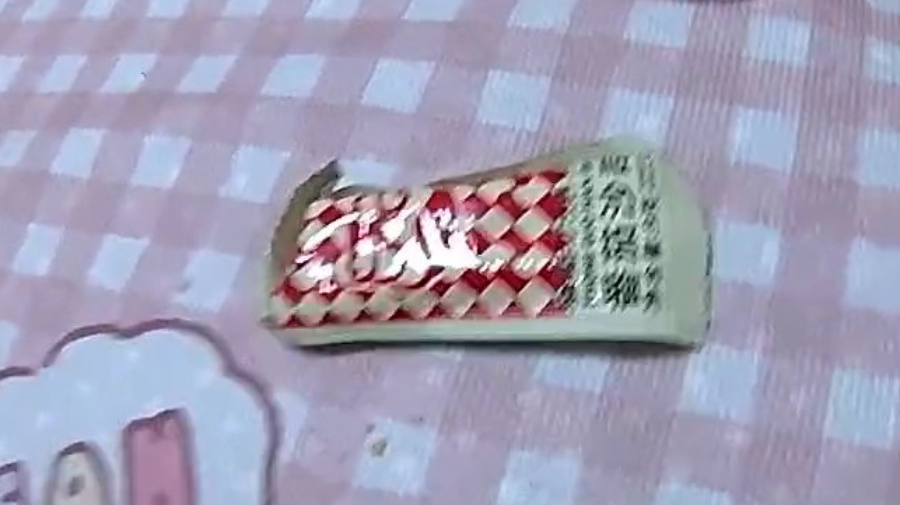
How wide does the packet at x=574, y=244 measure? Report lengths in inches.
Approx. 1.2 inches.

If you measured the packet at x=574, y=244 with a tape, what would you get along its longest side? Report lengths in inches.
Approx. 2.9 inches.

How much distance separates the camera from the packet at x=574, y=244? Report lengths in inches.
Approx. 5.4 inches.

